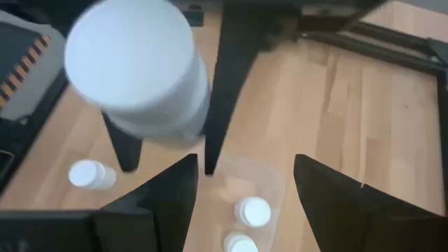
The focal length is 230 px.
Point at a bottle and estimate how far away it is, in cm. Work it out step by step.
Pixel: (92, 176)
Endpoints: (89, 189), (96, 161)
Size in pixels = sqrt((96 - 89)^2 + (189 - 161)^2) = 29 px
Physical size: about 4.0 cm
Depth = focal length * physical size / size in pixels = 230 * 4.0 / 29 = 31.7 cm
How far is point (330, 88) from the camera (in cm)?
45.6
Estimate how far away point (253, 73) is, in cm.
45.6
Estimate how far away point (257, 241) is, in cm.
35.5
